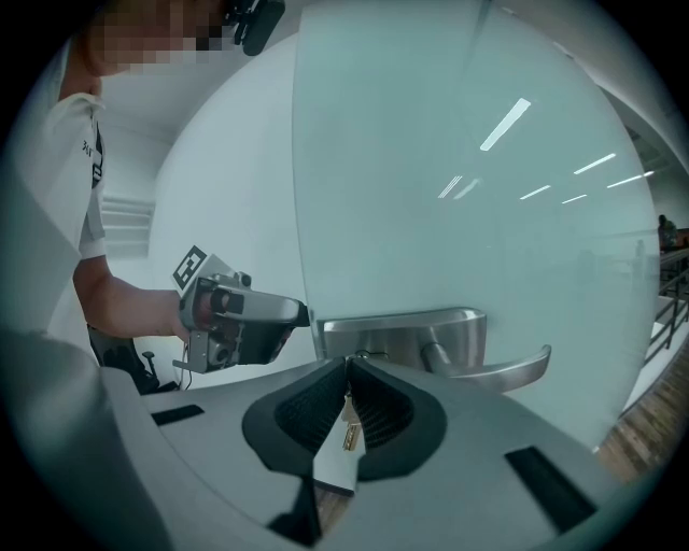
The estimated distance from pixel (424,324) to the door lock at pixel (393,329) is 3 cm.
Measured from the camera, pixel (424,324) is 14 cm away.
Pixel (340,163) and pixel (460,358) are 24 cm apart.
